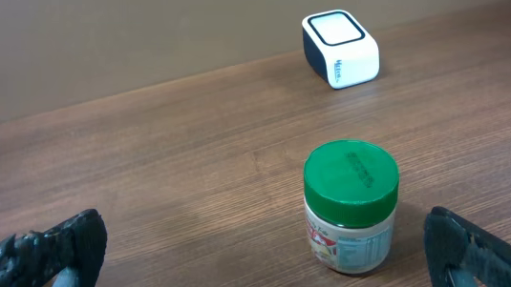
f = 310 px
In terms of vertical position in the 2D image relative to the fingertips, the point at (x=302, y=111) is further up.
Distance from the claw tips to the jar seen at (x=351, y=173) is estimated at 131 mm.
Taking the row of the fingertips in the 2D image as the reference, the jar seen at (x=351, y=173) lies above it.
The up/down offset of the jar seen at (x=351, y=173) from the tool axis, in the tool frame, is 56 mm down.
